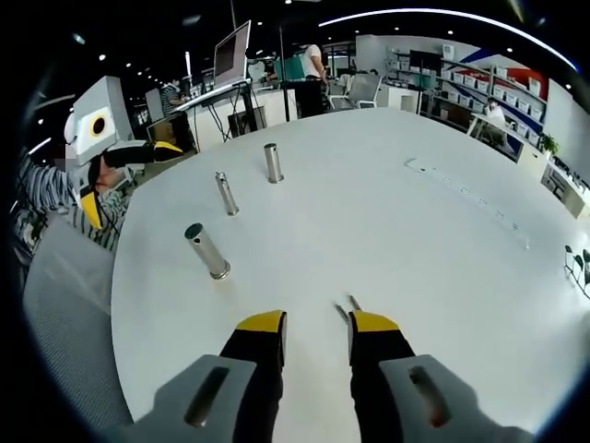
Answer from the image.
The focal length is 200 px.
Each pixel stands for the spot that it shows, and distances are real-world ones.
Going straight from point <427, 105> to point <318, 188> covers 544.1 centimetres.
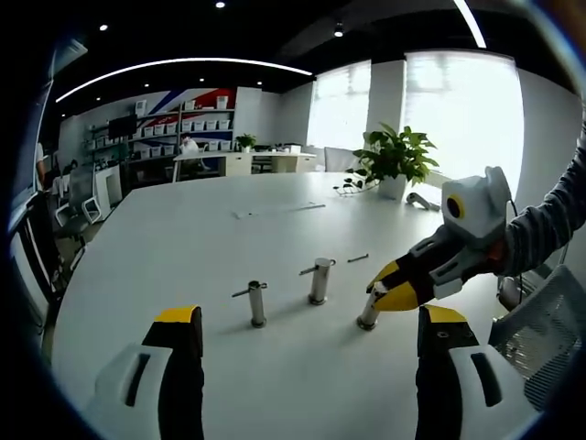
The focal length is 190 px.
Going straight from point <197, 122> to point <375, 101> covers 416.9 centimetres.
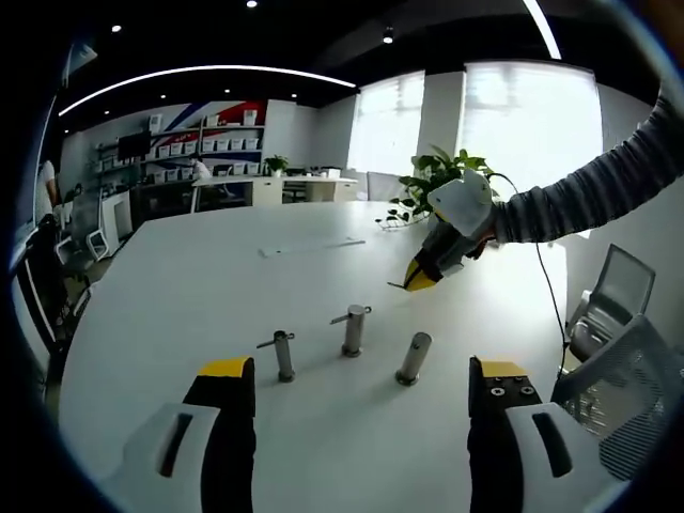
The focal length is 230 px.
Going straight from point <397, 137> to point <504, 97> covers 190.8 centimetres.
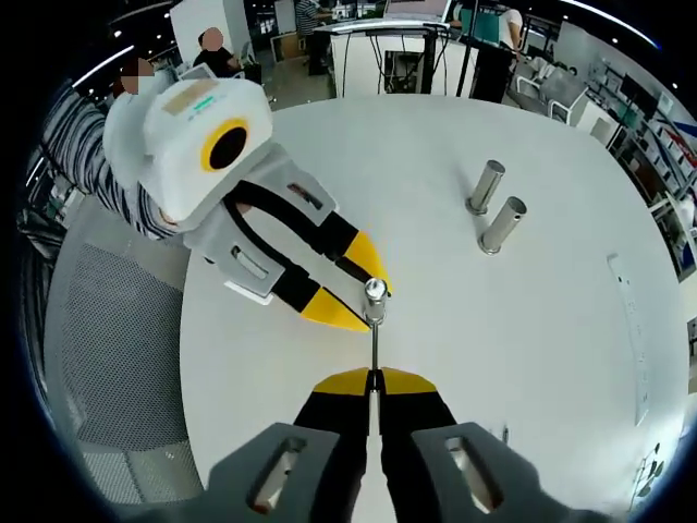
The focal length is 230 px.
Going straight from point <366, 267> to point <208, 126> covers 11.8 centimetres.
